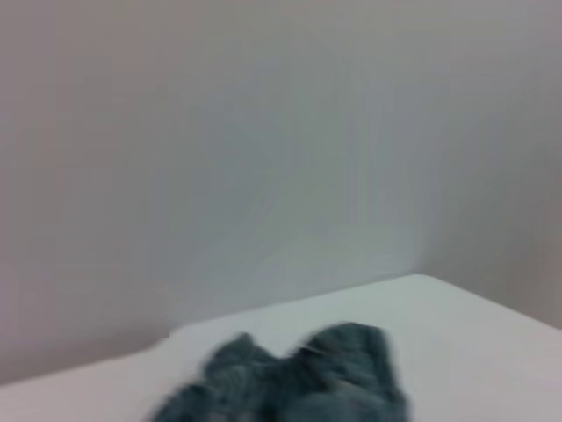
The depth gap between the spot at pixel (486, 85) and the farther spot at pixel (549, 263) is 0.318 m.
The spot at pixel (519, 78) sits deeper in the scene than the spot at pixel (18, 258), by 0.340 m.
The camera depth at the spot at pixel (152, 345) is 0.477 m.
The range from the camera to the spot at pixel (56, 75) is 0.349 m.
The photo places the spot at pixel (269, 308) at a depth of 0.565 m.
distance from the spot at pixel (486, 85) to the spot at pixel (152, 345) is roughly 0.504 m
